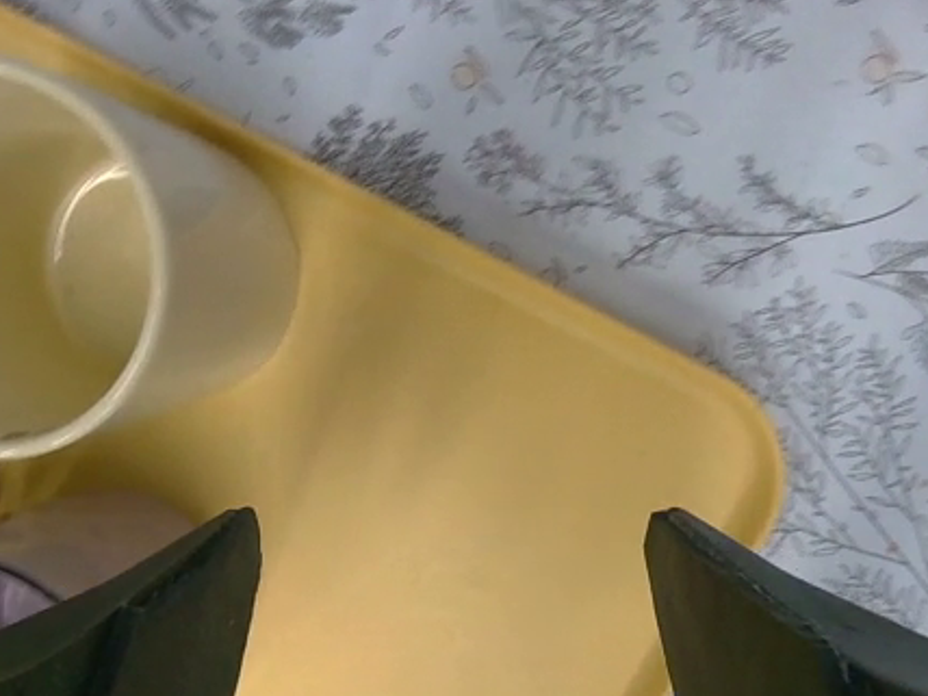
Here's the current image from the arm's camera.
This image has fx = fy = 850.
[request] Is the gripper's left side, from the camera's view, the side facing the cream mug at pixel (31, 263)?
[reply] yes
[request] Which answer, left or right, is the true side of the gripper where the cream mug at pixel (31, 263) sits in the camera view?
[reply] left
